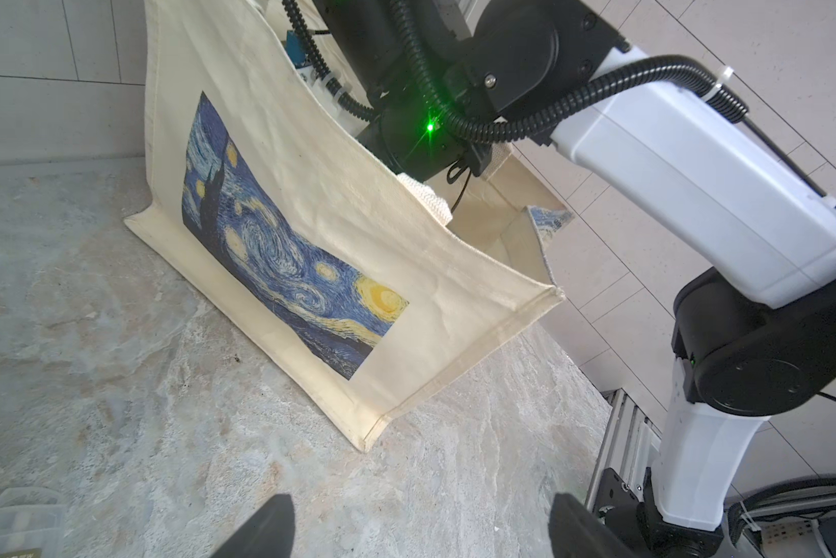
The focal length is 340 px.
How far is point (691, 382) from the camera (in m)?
0.290
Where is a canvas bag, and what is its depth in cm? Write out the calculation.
Pixel: (369, 298)
Opposite edges: (147, 23), (489, 353)
Size in pixels = √((489 − 147)² + (353 − 23)²) = 475 px
Actual size ≈ 33.3 cm
Depth = focal length × actual size / size in pixels = 340 × 33.3 / 475 = 23.8 cm
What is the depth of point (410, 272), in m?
0.227
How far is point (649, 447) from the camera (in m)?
0.640
